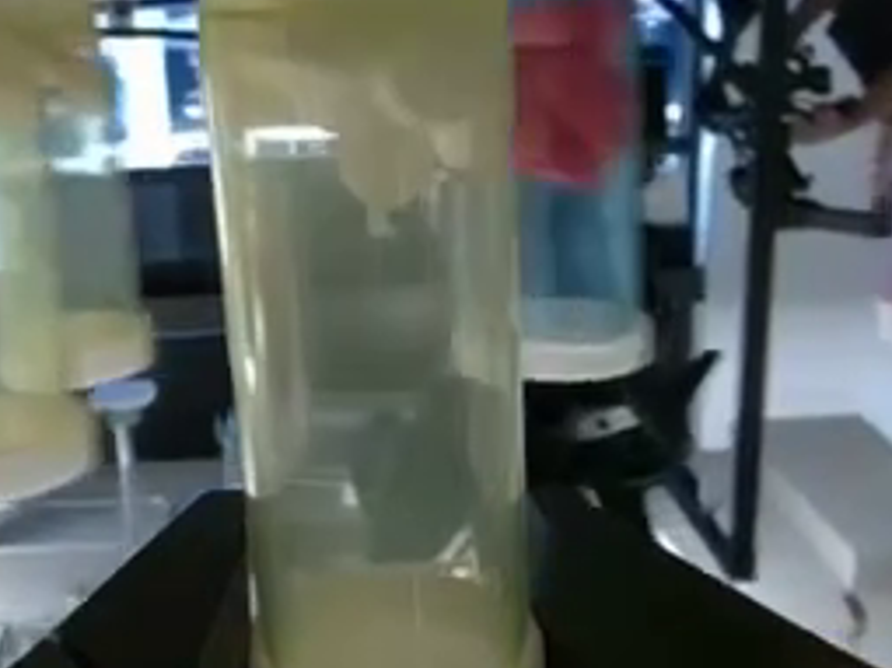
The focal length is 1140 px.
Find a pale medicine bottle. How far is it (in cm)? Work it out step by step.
Pixel: (365, 400)
Edge pixels: (236, 394), (519, 378)
Size in pixels = √((519 - 236)² + (394 - 378)²) = 283 px
Actual size ≈ 2.3 cm
Depth = focal length · actual size / size in pixels = 1140 · 2.3 / 283 = 9.3 cm
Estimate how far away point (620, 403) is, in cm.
45.4
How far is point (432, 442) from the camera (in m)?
0.090
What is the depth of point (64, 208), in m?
0.160
